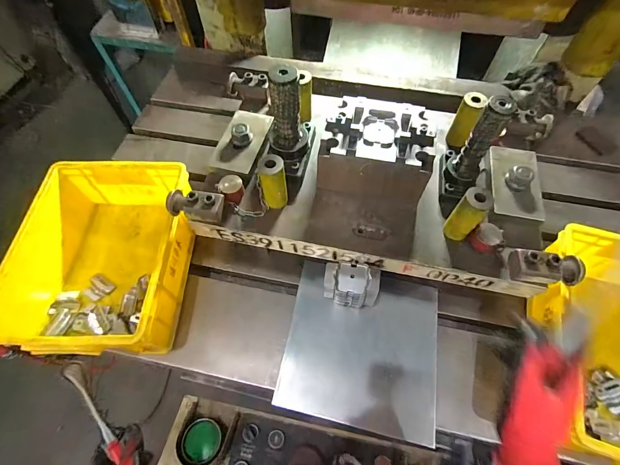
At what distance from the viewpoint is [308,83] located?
0.60m

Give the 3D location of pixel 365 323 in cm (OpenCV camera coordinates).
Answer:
(10.2, 16.8, 60.2)

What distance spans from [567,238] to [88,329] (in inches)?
33.52

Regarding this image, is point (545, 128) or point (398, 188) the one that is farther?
point (545, 128)

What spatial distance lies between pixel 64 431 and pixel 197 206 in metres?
1.74

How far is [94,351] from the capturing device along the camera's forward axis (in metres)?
0.49

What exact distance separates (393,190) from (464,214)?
115 millimetres

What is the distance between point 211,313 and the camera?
618 mm

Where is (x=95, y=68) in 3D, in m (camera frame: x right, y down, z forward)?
(-1.062, -0.811, 1.615)

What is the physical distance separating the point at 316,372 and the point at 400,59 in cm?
105.1

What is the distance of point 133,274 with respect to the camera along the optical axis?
66.8cm

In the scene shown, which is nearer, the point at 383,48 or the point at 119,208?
the point at 119,208

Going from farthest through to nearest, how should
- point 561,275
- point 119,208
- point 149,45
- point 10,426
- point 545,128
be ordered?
point 10,426
point 149,45
point 119,208
point 545,128
point 561,275

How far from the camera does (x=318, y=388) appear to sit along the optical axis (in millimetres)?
555

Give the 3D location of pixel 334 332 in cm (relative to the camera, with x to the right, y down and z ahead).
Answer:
(4.4, 18.3, 59.8)

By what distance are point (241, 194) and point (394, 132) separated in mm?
277

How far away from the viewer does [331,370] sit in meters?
0.57

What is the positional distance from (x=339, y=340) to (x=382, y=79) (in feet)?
2.19

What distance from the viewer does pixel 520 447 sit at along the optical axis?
31.2 centimetres

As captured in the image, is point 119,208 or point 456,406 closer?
point 456,406

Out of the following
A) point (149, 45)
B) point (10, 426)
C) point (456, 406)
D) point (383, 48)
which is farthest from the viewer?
point (10, 426)

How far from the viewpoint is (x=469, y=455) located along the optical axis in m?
0.35

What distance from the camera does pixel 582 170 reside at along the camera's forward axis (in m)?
0.76
